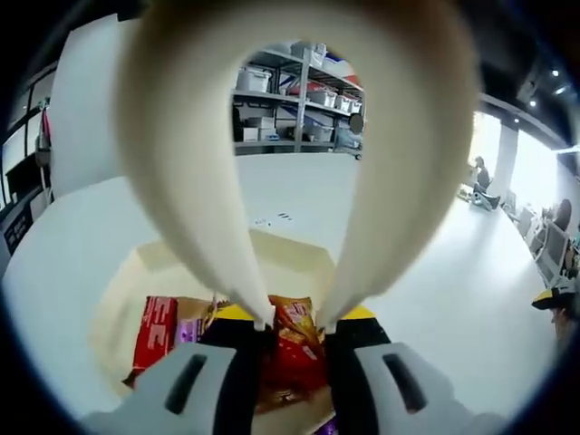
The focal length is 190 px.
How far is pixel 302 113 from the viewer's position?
206.3 cm

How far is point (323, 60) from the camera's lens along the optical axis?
197.6 cm

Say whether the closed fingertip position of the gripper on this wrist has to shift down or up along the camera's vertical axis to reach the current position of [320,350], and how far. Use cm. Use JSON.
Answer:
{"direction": "down", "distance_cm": 2.1}

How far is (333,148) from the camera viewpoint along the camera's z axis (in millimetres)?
2236

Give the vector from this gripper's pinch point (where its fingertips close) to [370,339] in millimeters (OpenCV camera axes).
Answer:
(34, -1, -62)

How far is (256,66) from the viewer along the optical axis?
6.453 ft

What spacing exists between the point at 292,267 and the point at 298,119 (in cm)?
226.3

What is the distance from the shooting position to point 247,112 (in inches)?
88.42

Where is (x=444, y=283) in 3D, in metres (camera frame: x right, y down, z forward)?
(0.192, 0.084, 0.179)

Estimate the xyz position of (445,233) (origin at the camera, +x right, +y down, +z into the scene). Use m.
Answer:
(0.310, 0.032, 0.303)

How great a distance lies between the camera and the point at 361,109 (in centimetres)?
284.3

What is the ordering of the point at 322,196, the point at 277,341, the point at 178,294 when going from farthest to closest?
the point at 322,196
the point at 178,294
the point at 277,341

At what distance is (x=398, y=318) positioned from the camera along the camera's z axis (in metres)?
0.14

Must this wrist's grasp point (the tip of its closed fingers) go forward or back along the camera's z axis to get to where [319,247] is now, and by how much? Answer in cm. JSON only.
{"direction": "forward", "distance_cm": 4.7}

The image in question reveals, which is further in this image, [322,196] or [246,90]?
[246,90]

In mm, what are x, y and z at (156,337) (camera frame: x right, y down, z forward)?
(-91, 79, 83)

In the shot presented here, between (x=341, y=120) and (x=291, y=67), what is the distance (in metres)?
1.43

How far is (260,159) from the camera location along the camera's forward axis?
0.75 meters

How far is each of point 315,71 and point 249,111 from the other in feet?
3.53

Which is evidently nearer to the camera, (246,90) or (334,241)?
(334,241)

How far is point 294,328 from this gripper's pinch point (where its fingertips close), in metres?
0.03

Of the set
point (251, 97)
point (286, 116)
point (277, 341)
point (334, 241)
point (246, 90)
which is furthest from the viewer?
point (286, 116)

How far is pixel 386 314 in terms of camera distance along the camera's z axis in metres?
0.14

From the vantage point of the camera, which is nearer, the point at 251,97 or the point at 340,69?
the point at 251,97

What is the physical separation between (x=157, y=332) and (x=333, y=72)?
307.3 cm

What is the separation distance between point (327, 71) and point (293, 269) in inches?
111.58

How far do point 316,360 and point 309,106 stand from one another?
8.921 feet
